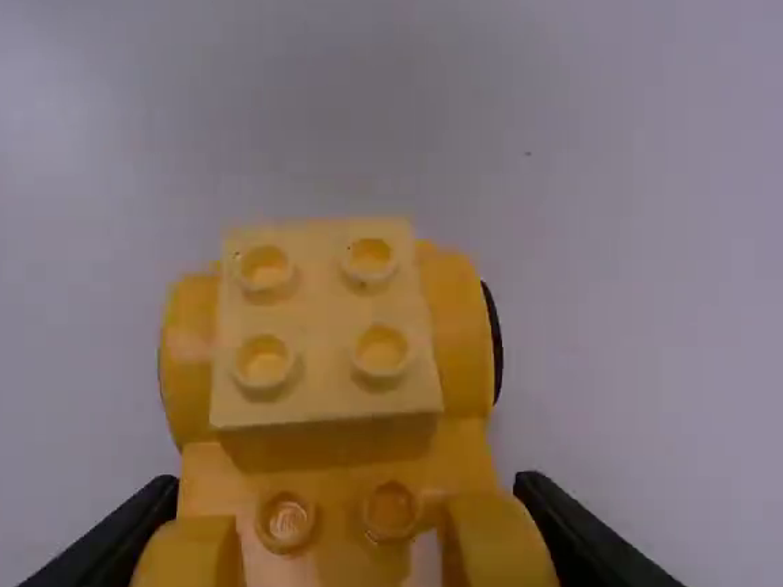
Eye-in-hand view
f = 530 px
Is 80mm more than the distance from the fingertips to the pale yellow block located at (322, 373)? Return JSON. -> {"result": true}
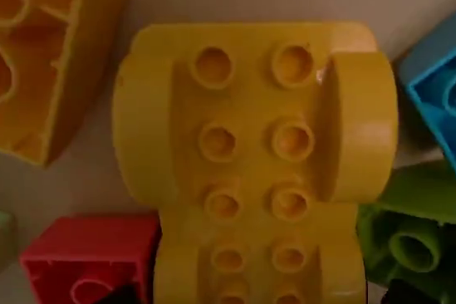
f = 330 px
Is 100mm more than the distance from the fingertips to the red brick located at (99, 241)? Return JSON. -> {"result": true}
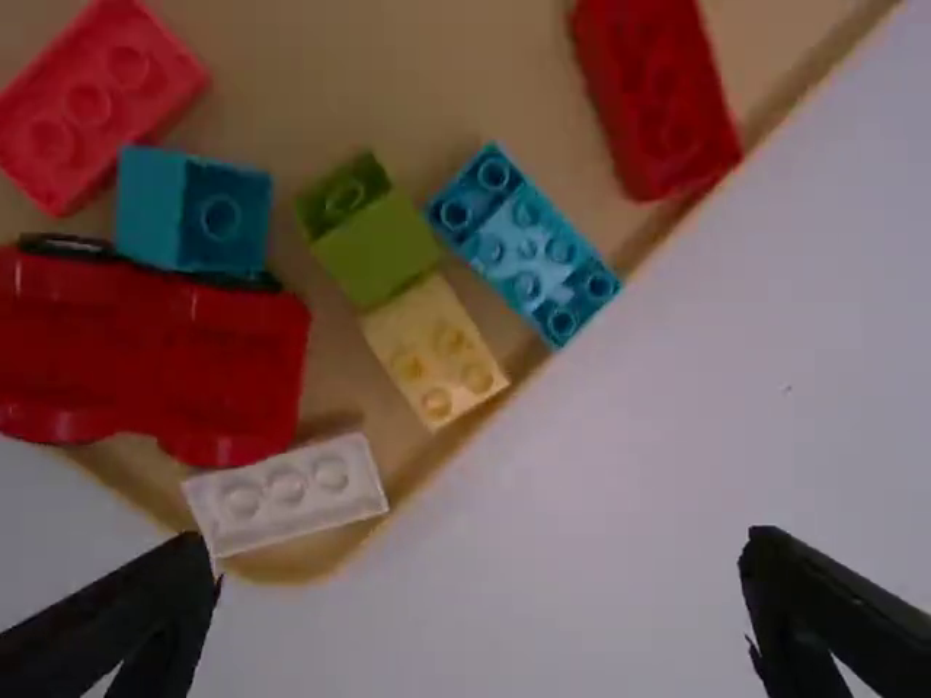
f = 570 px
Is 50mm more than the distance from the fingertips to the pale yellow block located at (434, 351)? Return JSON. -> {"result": false}
